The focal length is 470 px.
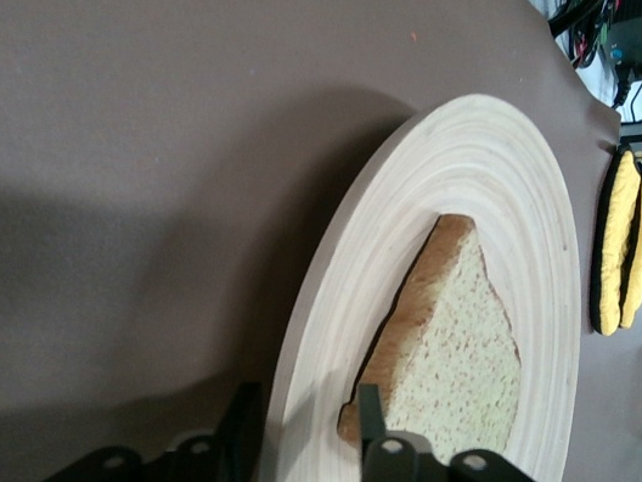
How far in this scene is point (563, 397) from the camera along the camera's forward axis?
337mm

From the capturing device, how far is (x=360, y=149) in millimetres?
225

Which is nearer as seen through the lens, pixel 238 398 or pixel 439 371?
pixel 238 398

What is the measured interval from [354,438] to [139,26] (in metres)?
0.161

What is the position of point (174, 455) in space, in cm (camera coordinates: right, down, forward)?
(-3.6, 5.3, 11.6)

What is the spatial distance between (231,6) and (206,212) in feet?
0.244

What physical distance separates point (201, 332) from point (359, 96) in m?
0.130

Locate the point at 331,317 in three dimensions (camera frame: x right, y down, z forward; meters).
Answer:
(0.004, 0.026, 0.159)

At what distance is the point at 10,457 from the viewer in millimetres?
124

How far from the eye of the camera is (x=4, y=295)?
0.122 m

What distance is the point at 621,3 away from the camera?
52.0 cm

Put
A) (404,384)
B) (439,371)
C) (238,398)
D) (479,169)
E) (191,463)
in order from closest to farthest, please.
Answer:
(191,463), (238,398), (404,384), (439,371), (479,169)

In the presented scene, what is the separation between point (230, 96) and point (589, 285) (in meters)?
0.525

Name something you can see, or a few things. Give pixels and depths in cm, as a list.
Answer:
- bread (455, 341): 22.3 cm

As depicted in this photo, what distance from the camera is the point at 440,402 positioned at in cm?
21.6

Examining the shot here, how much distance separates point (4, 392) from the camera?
0.122 metres

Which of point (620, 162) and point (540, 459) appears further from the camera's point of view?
point (620, 162)

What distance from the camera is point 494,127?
0.768 feet
